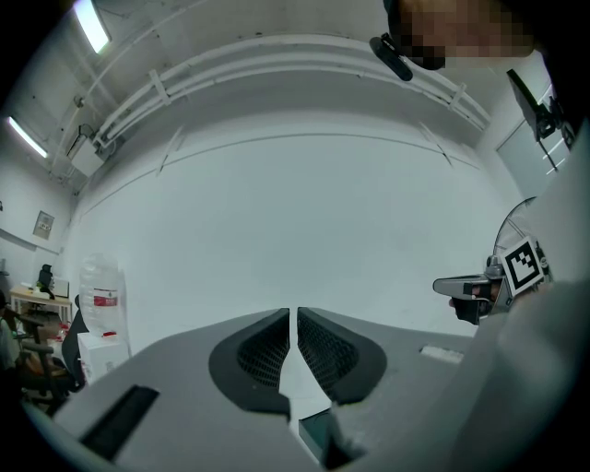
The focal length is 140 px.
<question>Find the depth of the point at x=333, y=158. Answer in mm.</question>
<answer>Around 762 mm.</answer>
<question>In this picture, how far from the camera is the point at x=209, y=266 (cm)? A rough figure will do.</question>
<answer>Around 57 cm.</answer>
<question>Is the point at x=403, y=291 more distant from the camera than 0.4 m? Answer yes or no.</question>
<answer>Yes.</answer>
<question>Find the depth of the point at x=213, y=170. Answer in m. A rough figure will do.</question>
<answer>Around 0.78 m.</answer>
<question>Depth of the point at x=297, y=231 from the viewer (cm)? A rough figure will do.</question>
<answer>Around 61 cm.</answer>
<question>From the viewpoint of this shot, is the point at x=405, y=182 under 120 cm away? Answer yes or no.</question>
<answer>Yes.</answer>
